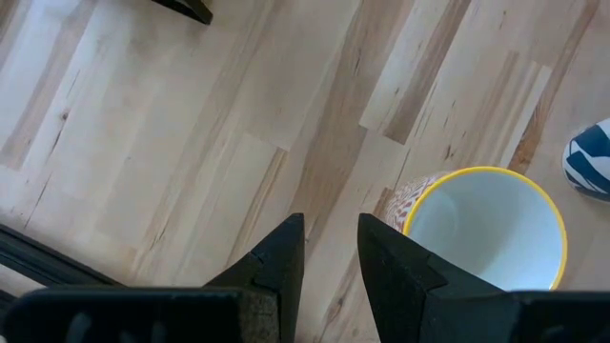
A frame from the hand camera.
To be in line with the yellow-rimmed white mug, the fingertips should slide 0.133 m right.
To be in line with the striped pot at (587, 149), the fingertips should slide 0.202 m right.
Only counting the approach direction, the yellow-rimmed white mug is forward of the fingertip plane by 0.139 m.
Counting only the direction the gripper points, the striped pot at (587, 149) is ahead of the jaw tips by 0.129 m.
